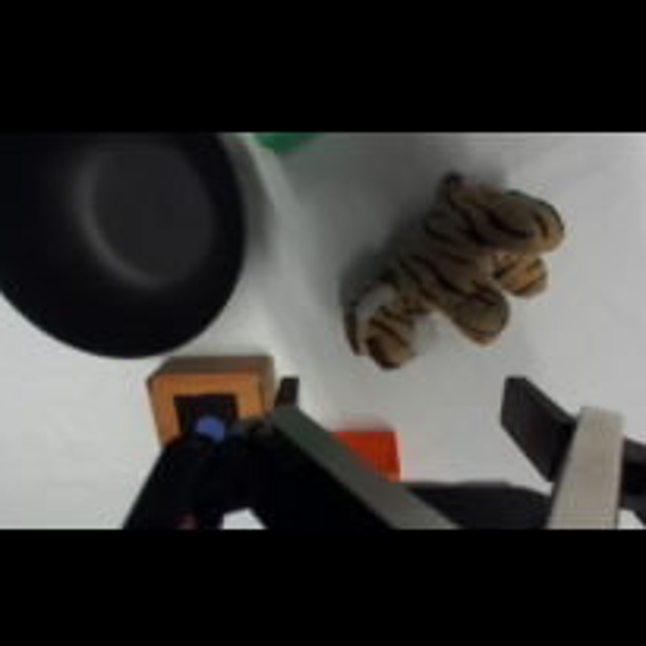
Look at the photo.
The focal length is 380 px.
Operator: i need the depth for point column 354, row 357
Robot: Its depth is about 30.2 centimetres.
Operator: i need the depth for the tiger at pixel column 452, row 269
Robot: Its depth is about 21.4 centimetres.
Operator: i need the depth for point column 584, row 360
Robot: Its depth is about 28.5 centimetres.
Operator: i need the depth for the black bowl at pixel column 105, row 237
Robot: Its depth is about 29.0 centimetres.
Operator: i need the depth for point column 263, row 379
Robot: Its depth is about 28.3 centimetres.
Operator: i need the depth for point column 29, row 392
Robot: Its depth is about 34.2 centimetres.
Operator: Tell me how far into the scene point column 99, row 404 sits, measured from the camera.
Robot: 33.9 centimetres or so.
